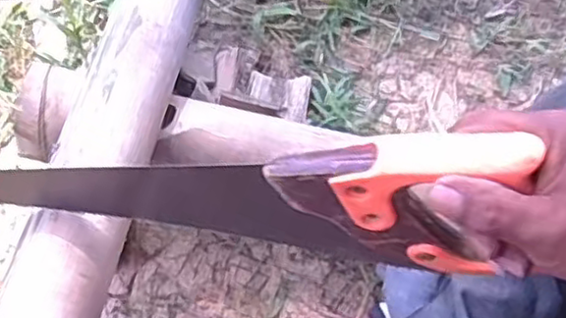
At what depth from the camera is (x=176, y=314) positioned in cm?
64.8

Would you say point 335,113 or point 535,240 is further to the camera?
point 335,113

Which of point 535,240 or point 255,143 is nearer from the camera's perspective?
point 535,240

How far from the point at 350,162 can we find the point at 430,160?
4.1cm

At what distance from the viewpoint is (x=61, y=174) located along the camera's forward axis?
430 millimetres

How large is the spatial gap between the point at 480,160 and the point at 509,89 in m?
0.50

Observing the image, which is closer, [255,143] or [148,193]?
[148,193]

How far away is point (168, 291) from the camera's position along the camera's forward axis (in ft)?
2.16

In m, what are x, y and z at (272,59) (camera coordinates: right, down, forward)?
(-0.013, -0.116, 0.800)

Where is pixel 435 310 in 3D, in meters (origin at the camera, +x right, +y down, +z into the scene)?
(0.121, 0.120, 0.539)

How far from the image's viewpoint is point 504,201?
332mm

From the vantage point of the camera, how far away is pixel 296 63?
802mm

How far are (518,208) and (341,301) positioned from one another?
0.36m

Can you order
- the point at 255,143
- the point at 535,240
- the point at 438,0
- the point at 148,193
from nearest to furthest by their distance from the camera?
1. the point at 535,240
2. the point at 148,193
3. the point at 255,143
4. the point at 438,0

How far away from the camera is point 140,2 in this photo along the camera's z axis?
578 millimetres

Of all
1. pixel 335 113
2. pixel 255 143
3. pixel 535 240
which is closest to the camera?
pixel 535 240

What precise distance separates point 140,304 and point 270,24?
1.203 feet

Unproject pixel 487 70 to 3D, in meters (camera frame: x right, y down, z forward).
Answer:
(0.238, -0.103, 0.814)

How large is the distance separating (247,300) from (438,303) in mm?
200

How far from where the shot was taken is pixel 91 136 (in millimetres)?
502

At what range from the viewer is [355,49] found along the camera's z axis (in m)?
0.82

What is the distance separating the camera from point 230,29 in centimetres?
81.6

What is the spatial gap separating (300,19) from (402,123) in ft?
0.57
